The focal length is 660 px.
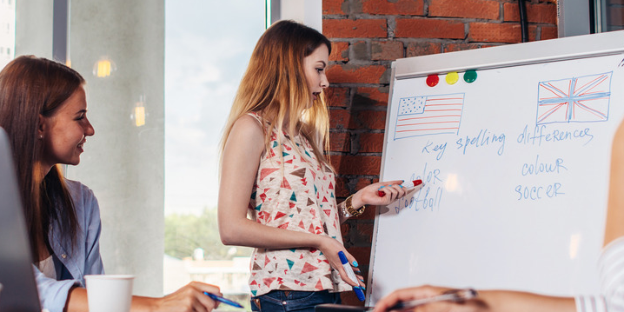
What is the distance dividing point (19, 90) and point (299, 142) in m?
0.90

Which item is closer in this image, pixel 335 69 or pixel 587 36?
pixel 587 36

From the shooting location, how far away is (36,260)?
1407mm

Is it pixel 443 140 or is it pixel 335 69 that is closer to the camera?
pixel 443 140

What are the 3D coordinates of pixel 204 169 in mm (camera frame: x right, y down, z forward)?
(-434, 52, 2689)

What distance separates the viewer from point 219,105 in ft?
8.92

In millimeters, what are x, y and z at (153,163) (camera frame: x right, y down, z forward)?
(-630, 31, 2653)

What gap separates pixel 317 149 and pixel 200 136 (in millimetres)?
665

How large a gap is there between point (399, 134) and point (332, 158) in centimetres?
37

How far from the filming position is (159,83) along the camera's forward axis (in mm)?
2678

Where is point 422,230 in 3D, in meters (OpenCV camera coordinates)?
(0.34, 0.23, 2.03)

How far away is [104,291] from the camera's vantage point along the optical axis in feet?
3.24

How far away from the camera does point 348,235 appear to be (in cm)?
244

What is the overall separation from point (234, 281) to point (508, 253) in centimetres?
122

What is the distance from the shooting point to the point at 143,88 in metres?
2.66

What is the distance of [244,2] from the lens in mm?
2766

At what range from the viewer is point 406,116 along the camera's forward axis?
2.20 metres

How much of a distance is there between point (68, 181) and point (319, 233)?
735mm

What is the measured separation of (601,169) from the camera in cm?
177

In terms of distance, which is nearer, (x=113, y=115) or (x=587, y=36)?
(x=587, y=36)

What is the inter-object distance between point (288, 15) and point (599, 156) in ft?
4.49
